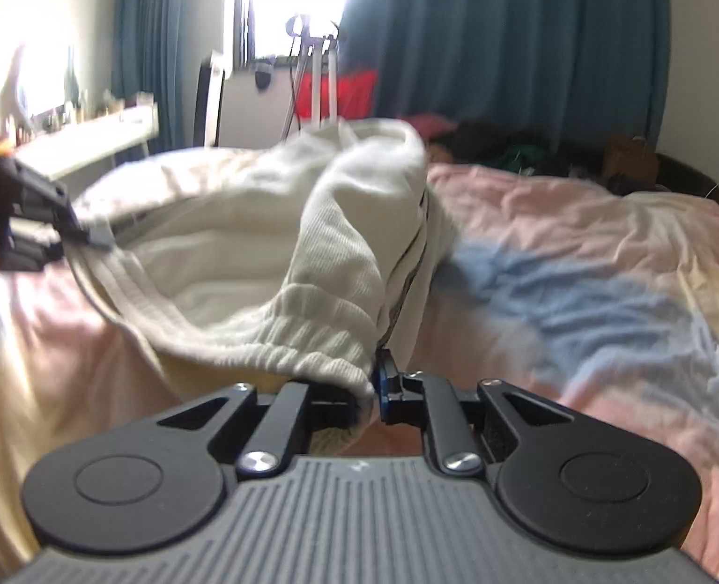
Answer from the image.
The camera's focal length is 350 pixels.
- farther of the spot at pixel [343, 519] and the spot at pixel [453, 91]: The spot at pixel [453, 91].
- range offset the spot at pixel [158, 129] behind the spot at pixel [360, 581]: 168 centimeters.
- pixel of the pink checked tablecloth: Not in this picture.
